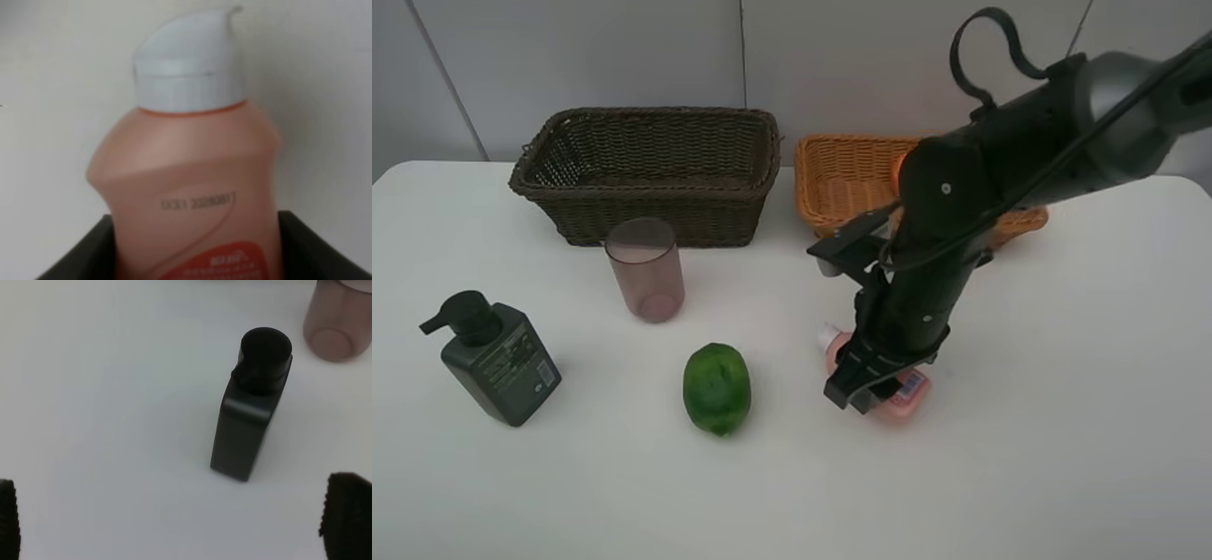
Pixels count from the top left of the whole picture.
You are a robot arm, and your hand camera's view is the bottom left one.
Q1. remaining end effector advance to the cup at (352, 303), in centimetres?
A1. Looks like 26.8 cm.

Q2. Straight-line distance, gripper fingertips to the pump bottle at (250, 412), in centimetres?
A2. Roughly 18.2 cm.

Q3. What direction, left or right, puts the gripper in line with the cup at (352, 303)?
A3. It's right for the cup at (352, 303).

